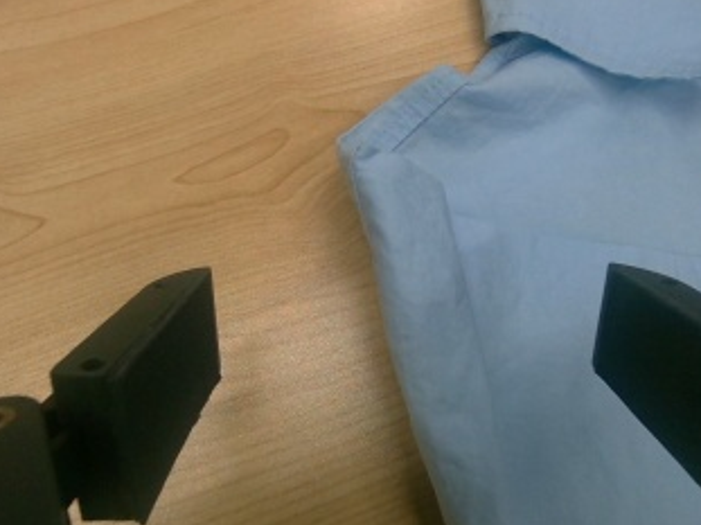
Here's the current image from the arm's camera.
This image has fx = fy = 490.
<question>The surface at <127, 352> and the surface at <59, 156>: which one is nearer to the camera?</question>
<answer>surface at <127, 352></answer>
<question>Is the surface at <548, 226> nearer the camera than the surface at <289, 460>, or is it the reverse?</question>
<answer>surface at <289, 460></answer>
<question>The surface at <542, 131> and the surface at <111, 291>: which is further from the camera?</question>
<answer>surface at <542, 131></answer>
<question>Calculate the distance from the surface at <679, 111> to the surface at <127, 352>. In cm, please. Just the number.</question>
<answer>18.8</answer>
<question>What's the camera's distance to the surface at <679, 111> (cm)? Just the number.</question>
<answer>16.8</answer>
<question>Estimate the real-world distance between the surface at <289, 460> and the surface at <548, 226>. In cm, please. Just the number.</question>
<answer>10.0</answer>
